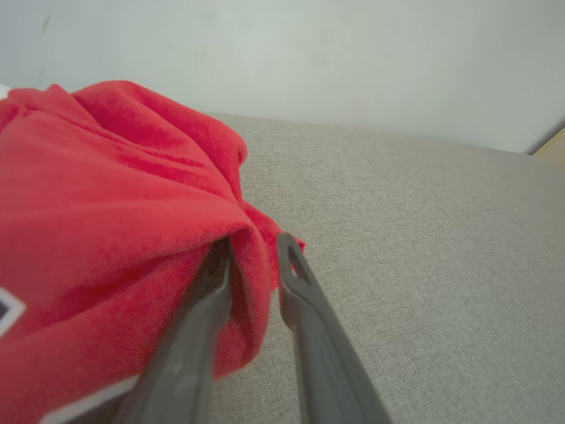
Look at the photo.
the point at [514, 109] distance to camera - 60.4cm
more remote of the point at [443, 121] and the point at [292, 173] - the point at [443, 121]
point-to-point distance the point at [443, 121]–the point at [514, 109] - 16.9cm
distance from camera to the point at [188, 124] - 13.7cm
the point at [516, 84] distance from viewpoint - 54.9cm
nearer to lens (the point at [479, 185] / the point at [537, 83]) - the point at [479, 185]
